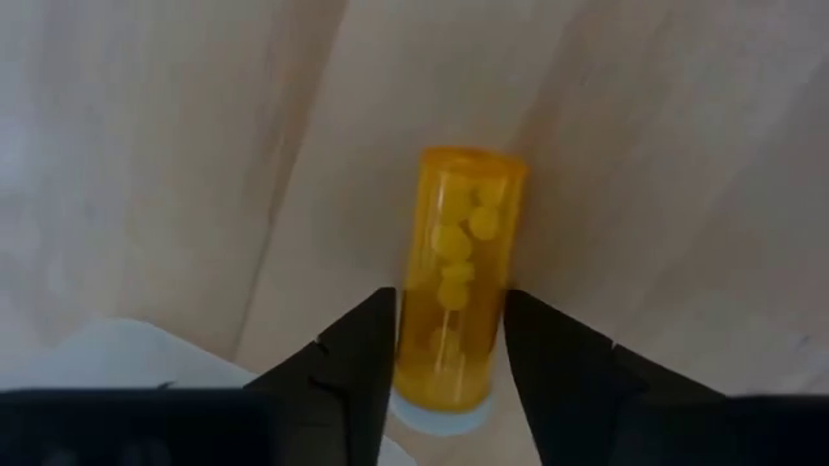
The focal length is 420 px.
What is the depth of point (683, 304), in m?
0.099
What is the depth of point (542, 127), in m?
0.090
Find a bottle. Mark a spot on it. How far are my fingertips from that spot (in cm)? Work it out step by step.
Where the fingertips would meet: at (456, 310), depth: about 11.0 cm
Bottle: at (456, 278), depth: about 9.0 cm
Forward = object depth - fingertip depth = 9.0 - 11.0 = -2.0 cm
Right of the fingertips: about -0.2 cm
Down from the fingertips: about -1.0 cm
Total distance = sqrt(forward^2 + right^2 + down^2) = sqrt((-2.0)^2 + (-0.2)^2 + (-1.0)^2) = 2.2 cm
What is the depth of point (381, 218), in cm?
10.4
